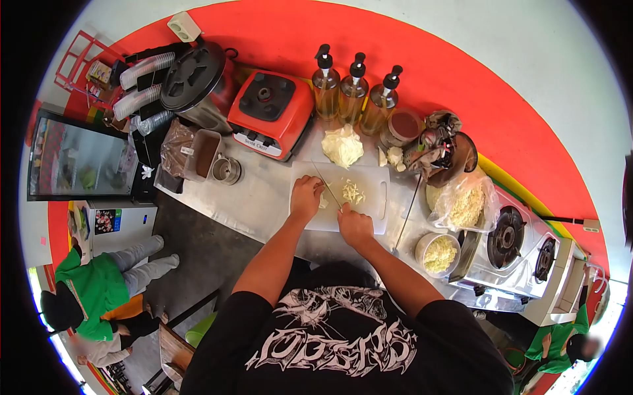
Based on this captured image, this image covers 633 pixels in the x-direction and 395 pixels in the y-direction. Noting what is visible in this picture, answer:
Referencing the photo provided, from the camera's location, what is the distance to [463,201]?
513 millimetres

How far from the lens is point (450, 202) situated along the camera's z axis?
0.467m

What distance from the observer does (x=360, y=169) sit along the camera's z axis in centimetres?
61.5

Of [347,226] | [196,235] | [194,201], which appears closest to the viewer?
[347,226]

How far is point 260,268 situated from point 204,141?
51.5 cm

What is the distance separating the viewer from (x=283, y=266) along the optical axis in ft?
1.293

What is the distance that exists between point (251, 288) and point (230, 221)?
15.82 inches

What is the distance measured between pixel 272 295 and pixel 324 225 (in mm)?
305

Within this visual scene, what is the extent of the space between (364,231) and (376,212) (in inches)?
4.25

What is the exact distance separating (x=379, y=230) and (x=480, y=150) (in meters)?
0.416

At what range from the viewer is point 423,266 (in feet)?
1.760

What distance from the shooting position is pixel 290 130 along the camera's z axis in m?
0.517

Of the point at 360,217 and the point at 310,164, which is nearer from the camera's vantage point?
the point at 360,217

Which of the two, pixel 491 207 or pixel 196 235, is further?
pixel 196 235

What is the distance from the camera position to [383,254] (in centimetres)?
48.0

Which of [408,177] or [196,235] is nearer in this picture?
[408,177]

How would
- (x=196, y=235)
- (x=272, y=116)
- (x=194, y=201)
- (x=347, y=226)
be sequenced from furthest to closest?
1. (x=196, y=235)
2. (x=194, y=201)
3. (x=347, y=226)
4. (x=272, y=116)

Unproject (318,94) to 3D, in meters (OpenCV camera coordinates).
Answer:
(-0.027, -0.270, 0.465)

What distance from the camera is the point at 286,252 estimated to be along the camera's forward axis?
0.421 metres

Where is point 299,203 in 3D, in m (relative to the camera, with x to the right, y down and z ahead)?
(-0.077, 0.009, 0.518)

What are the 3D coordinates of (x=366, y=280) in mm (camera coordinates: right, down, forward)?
(111, 240, 567)

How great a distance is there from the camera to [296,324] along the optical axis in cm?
26.9

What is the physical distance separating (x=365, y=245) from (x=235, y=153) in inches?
21.43
